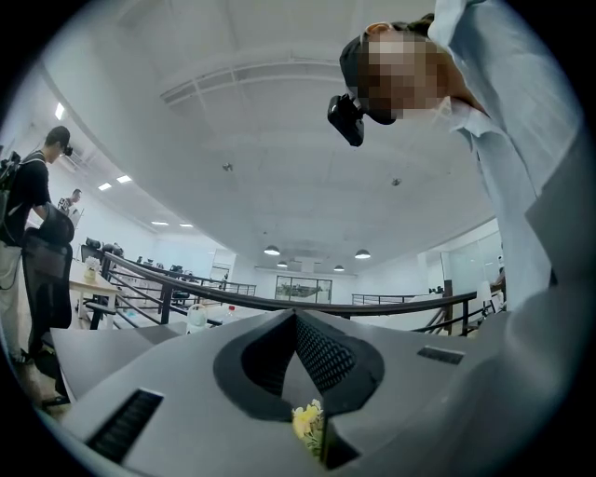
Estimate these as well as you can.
nearer the camera? the surface at column 196, row 184 or the surface at column 319, row 273
Answer in a sentence.
The closer one is the surface at column 196, row 184.

Estimate how far from the lens the surface at column 387, row 160 is. Answer in m. A rough figure will do. Answer in a sentence.
It's 2.4 m away.

Depth-wise, which is further back, the surface at column 410, row 252 or the surface at column 173, row 202? Answer in a sentence.
That's the surface at column 410, row 252.

